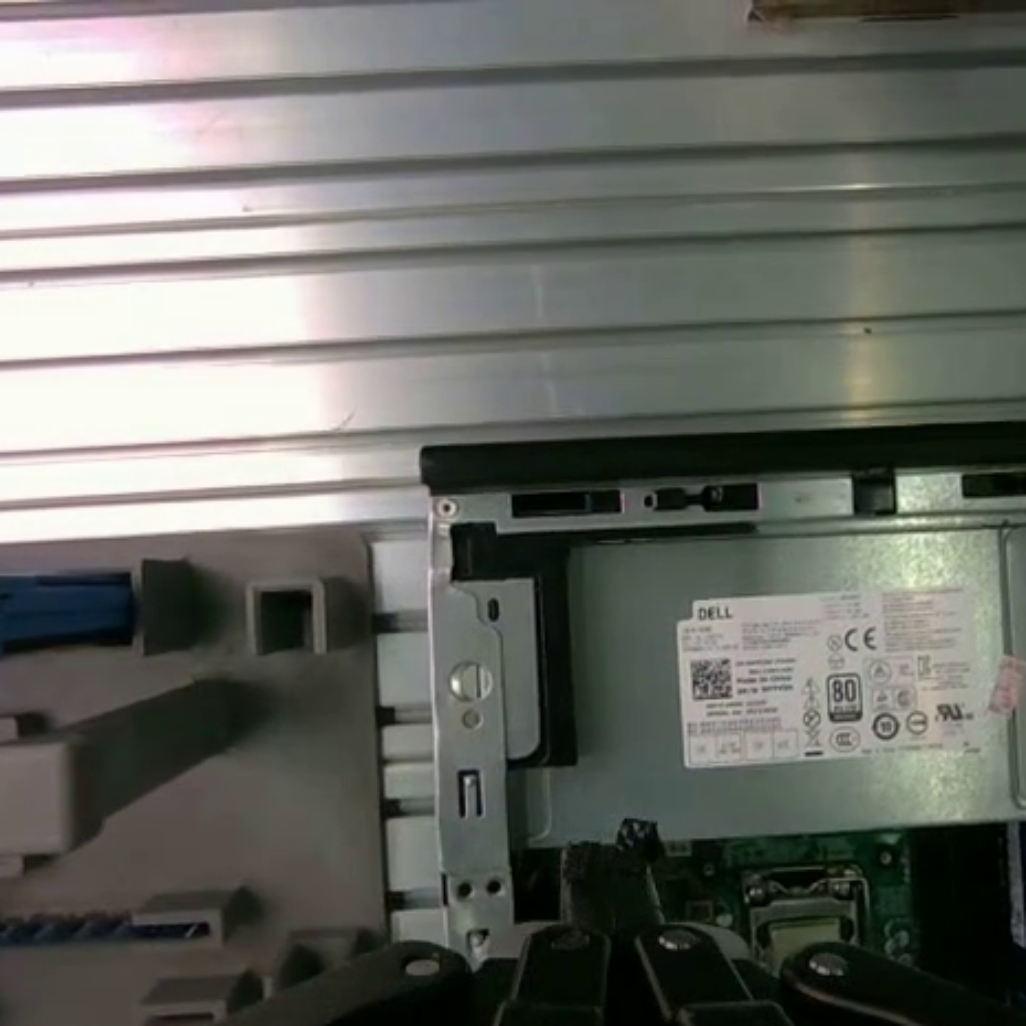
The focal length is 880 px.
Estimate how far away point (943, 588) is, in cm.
22.3
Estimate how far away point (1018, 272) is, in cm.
38.7
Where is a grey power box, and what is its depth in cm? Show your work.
Pixel: (799, 685)
Edge pixels: (576, 695), (1012, 671)
Span in pixels = sqrt((1012 - 576)^2 + (695 - 671)^2) = 437 px
Actual span ≈ 11.2 cm
Depth = focal length * actual span / span in pixels = 880 * 11.2 / 437 = 22.6 cm
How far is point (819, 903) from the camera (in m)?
0.36
